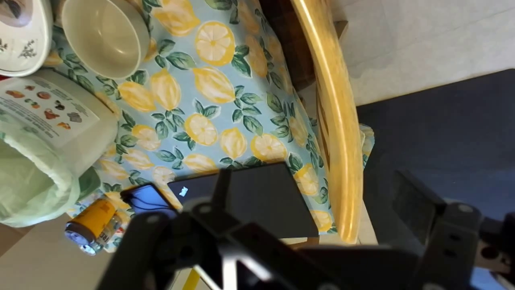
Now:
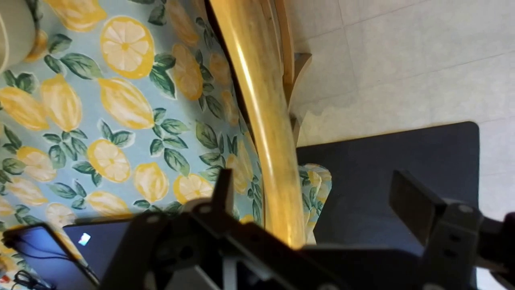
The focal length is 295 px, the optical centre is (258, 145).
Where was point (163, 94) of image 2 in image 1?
[242, 74]
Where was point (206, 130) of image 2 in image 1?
[274, 99]
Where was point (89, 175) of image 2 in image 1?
[186, 142]
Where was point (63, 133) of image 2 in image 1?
[166, 111]
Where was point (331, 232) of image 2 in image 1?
[376, 187]
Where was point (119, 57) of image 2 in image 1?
[209, 51]
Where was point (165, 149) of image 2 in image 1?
[244, 116]
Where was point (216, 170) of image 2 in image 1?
[283, 128]
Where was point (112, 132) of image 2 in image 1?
[203, 107]
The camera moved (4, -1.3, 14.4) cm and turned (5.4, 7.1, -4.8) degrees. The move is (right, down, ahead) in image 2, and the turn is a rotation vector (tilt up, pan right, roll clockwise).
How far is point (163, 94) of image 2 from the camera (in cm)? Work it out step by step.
In image 1: (242, 74)
Lens distortion: small
Without the rotation = (242, 74) rotated by (-5.4, -7.1, 4.8) degrees = (210, 100)
Shift in x = 210 - 163 = 47 px
Pixels from centre = 210 - 258 = -48 px
Depth = (focal length * move right - pixels from centre * move ahead) / shift = (295 * 4 - (-48) * 14.4) / 47 = (1180 - (-691.2)) / 47 = 1871.2 / 47 = 39.8 cm
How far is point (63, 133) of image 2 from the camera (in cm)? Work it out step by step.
In image 1: (166, 111)
Lens distortion: small
Without the rotation = (166, 111) rotated by (-5.4, -7.1, 4.8) degrees = (127, 129)
Shift in x = 127 - 63 = 64 px
Pixels from centre = 127 - 258 = -131 px
Depth = (focal length * move right - pixels from centre * move ahead) / shift = (295 * 4 - (-131) * 14.4) / 64 = (1180 - (-1886.4)) / 64 = 3066.4 / 64 = 47.9 cm
